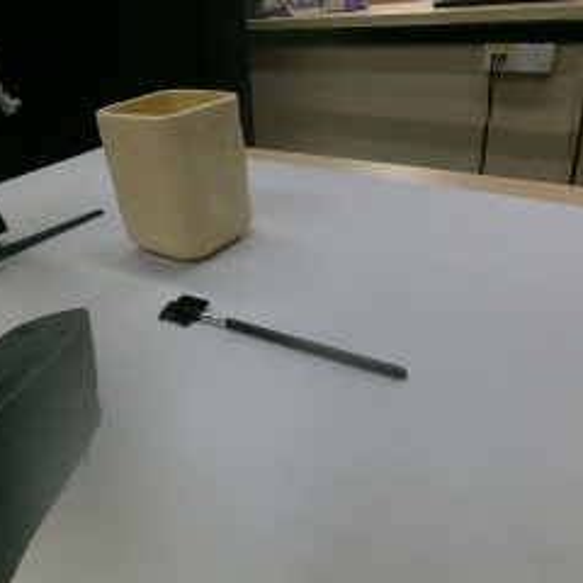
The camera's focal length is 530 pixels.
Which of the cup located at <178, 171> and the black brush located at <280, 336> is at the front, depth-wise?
black brush
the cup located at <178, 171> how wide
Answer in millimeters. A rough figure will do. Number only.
98
